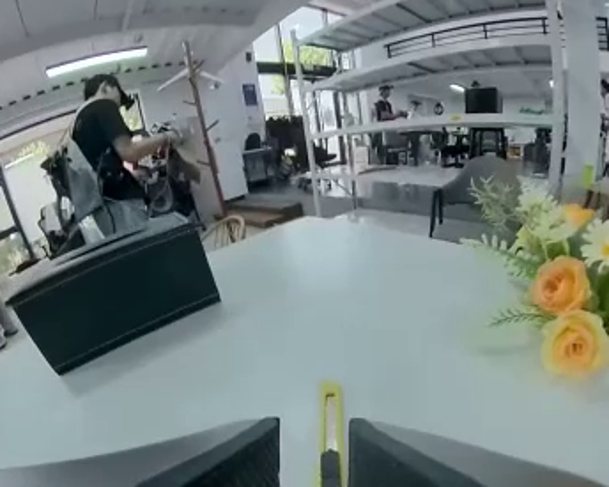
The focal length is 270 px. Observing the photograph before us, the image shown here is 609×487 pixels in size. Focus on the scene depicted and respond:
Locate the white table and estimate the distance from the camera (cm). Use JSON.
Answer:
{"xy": [457, 344], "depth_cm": 16.8}

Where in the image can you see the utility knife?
(330, 468)

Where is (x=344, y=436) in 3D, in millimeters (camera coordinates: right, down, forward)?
(21, 104, 120)

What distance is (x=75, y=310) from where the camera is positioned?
208 millimetres

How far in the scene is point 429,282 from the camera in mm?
255

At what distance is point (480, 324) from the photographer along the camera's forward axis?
18.1cm

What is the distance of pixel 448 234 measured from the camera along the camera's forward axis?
1.295m

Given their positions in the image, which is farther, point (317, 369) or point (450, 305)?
point (450, 305)

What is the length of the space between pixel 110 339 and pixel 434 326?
0.306 metres

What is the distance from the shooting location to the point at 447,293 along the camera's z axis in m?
0.233

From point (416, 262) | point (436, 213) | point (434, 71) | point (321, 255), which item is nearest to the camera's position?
point (416, 262)

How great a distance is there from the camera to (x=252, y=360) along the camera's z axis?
0.193 m

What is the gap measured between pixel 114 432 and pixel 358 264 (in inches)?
11.56

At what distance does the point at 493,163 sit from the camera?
4.313 feet

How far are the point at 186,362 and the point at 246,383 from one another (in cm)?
6.6

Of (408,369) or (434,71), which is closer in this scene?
(408,369)

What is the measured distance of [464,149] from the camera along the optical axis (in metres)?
3.960

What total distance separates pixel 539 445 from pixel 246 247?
1.447 feet

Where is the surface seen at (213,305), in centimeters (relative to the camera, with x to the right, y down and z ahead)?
(-10.2, 6.6, 28.5)
